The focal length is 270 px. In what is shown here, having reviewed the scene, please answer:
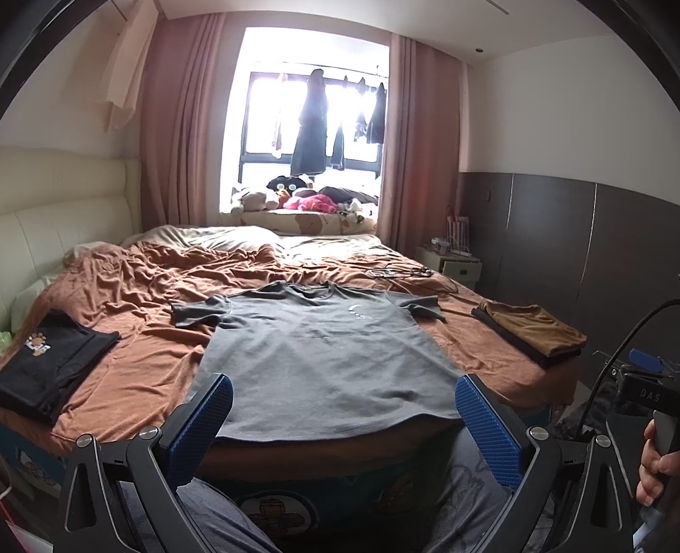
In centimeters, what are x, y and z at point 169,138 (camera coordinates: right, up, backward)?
(-121.7, 101.6, -146.2)

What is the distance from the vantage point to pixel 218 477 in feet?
0.929

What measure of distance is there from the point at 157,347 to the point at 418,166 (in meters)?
2.109

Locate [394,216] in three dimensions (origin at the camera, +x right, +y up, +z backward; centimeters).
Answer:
(42.8, 47.7, -204.8)

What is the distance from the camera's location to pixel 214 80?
146.4 centimetres

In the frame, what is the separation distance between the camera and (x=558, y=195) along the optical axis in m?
1.258

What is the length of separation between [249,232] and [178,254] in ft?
1.622

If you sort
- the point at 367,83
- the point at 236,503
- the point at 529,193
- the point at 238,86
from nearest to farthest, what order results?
the point at 236,503
the point at 529,193
the point at 238,86
the point at 367,83

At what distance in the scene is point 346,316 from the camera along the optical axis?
2.525 feet

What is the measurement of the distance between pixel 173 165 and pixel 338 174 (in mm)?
1652

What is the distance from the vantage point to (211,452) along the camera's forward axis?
28.2 cm

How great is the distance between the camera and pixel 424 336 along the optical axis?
25.88 inches

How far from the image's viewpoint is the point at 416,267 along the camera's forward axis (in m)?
1.184

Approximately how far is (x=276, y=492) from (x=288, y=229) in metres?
1.828

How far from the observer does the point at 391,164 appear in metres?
1.927

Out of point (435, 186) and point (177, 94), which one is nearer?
point (177, 94)

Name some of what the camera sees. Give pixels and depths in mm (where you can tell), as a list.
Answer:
- grey T-shirt (321, 355): 562 mm
- folded black garment (51, 364)
- brown bedspread (135, 298): 721 mm
